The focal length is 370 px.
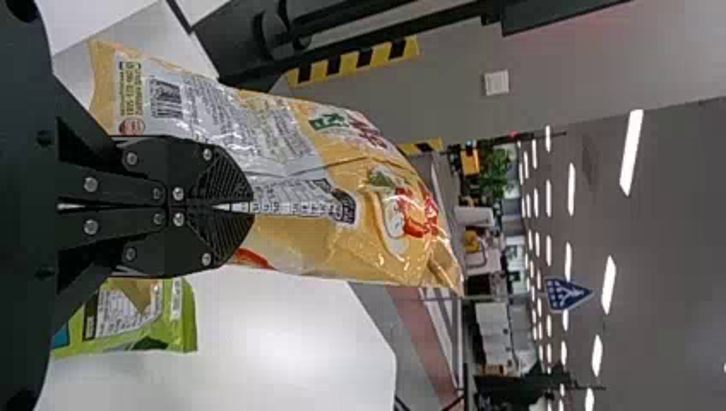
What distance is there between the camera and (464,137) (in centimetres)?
228.6

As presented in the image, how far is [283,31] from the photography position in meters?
2.049

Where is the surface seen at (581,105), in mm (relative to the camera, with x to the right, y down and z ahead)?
(1176, -547, 2046)

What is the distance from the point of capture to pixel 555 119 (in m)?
2.121

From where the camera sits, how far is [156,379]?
400 mm

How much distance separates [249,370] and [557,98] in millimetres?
2106

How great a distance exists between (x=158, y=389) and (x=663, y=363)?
5.632m

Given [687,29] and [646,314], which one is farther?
[646,314]

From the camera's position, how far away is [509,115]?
7.061 ft

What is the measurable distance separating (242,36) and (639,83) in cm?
205.7

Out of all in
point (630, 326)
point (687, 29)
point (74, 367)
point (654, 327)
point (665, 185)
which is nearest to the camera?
point (74, 367)

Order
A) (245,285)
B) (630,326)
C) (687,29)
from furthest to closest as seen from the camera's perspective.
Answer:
(630,326) > (687,29) > (245,285)

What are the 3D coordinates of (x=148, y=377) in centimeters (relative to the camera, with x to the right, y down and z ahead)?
(-23.5, 18.5, 39.2)

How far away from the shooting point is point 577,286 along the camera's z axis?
408.9cm

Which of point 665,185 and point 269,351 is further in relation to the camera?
point 665,185

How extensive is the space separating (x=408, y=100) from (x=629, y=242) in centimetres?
414.1

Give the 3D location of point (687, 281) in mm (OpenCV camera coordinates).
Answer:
(3061, 749, 3542)

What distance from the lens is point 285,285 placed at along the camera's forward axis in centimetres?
63.4

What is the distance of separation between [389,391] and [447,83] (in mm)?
1645

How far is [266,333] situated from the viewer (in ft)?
1.903

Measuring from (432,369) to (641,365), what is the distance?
2780 mm

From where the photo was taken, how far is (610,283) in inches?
219.05

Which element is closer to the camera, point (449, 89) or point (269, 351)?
point (269, 351)
